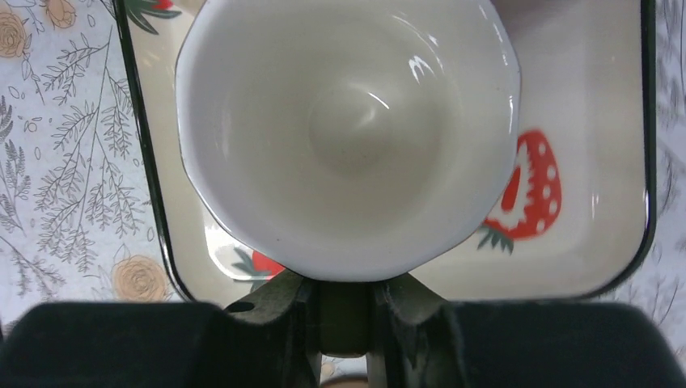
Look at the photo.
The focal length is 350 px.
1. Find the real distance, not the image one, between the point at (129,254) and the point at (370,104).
20.6 cm.
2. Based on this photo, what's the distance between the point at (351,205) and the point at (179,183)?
15.3 cm.
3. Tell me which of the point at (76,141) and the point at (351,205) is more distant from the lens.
The point at (76,141).
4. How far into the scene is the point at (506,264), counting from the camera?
19.7 cm.
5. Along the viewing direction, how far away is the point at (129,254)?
22.8 cm.
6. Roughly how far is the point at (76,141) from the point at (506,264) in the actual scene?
27.3 cm.
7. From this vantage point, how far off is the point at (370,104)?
10.0 cm.
